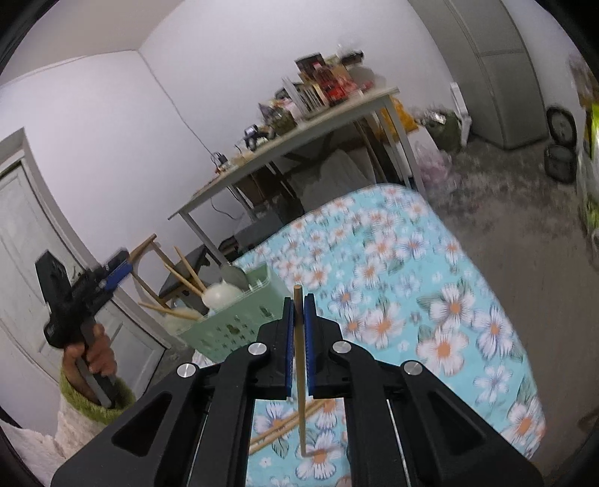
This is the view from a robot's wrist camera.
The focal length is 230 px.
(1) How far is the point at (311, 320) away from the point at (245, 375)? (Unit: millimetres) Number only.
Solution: 41
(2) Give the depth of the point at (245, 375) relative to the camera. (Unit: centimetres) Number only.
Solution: 6.6
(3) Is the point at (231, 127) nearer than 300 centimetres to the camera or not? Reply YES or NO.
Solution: YES
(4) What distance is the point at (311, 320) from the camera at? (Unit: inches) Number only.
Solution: 3.9
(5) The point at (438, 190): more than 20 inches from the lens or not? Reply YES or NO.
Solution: YES
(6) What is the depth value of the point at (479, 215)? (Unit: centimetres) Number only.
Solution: 91.1
